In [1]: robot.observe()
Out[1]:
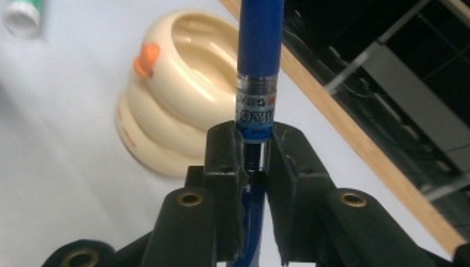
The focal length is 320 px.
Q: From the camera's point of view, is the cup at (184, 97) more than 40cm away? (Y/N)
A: N.
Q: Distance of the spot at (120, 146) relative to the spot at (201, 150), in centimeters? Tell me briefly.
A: Roughly 7.3cm in a straight line.
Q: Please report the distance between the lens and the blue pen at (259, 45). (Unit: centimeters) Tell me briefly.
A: Roughly 7.5cm from the viewpoint.
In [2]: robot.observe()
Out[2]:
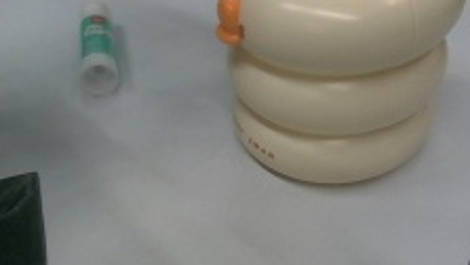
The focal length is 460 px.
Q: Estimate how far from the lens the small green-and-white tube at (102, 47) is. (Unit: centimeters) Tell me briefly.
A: It's roughly 31.3cm from the lens.
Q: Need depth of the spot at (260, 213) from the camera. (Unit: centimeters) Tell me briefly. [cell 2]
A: Roughly 22.3cm from the viewpoint.
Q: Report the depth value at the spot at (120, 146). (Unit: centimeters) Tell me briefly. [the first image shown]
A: That's 25.0cm.
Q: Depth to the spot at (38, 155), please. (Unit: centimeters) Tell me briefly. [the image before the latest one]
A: Close to 21.2cm.
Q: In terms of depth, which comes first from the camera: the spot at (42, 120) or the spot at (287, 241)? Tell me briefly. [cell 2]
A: The spot at (287, 241) is nearer.
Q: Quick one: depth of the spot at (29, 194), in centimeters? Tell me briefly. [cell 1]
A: It's about 19.6cm away.
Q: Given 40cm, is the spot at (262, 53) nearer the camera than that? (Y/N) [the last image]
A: Y.
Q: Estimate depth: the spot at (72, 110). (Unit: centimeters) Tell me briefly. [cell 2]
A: The spot at (72, 110) sits about 30.0cm away.
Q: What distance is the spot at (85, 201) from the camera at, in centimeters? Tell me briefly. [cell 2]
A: Around 23.9cm.
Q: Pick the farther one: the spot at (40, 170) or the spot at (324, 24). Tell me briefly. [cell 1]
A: My answer is the spot at (324, 24).
